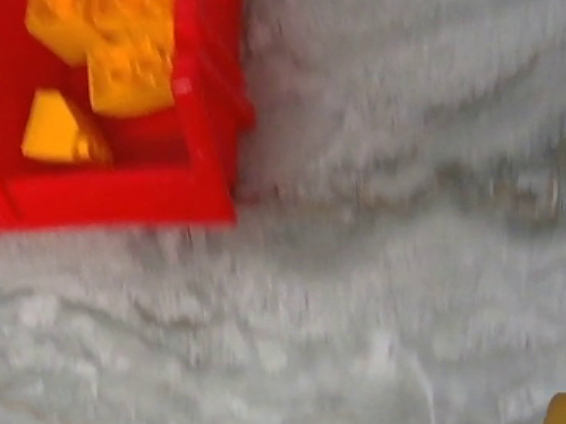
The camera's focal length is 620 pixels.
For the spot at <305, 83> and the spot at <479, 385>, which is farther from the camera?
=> the spot at <305, 83>
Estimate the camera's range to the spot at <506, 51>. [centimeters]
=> 27.1cm
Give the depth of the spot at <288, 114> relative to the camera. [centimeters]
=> 29.2cm
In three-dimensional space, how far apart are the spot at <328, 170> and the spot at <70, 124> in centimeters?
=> 12.2cm
